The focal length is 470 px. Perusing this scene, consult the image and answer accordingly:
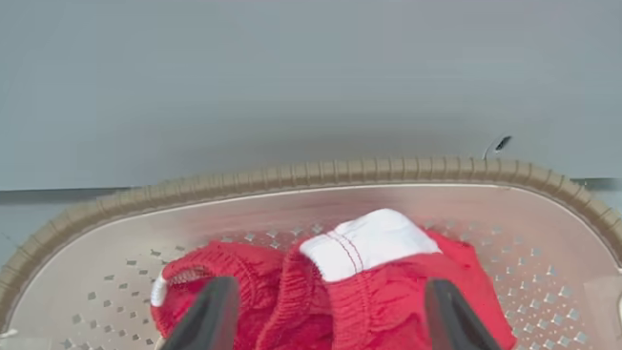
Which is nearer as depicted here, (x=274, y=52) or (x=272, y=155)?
(x=274, y=52)

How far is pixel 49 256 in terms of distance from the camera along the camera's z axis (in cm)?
19.5

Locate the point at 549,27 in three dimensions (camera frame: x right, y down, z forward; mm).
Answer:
(90, -55, 174)

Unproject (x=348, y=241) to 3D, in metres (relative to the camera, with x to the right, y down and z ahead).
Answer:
(0.015, 0.026, 0.177)

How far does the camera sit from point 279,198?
202mm

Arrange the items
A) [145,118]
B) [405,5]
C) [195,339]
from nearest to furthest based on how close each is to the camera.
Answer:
[195,339] < [405,5] < [145,118]

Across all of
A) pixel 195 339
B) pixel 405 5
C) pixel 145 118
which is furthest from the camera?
pixel 145 118

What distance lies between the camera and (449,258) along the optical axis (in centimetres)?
19.3

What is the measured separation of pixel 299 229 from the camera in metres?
0.21

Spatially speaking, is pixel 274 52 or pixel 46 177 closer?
pixel 274 52

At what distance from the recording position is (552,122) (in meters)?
0.24

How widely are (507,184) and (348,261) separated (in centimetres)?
7.7

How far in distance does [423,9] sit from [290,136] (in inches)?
3.96

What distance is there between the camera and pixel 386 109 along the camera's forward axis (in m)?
0.22

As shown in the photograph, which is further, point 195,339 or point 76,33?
point 76,33

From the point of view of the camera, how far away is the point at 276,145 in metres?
0.25

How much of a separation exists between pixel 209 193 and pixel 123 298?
0.07 meters

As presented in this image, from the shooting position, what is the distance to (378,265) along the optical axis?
17.4 cm

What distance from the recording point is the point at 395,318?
172 millimetres

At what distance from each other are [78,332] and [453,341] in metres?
0.21

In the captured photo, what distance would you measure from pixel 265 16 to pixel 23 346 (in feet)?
0.57

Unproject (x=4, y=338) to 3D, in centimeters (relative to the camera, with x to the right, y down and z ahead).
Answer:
(-12.9, 6.9, 19.6)

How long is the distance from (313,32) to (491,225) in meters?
0.12
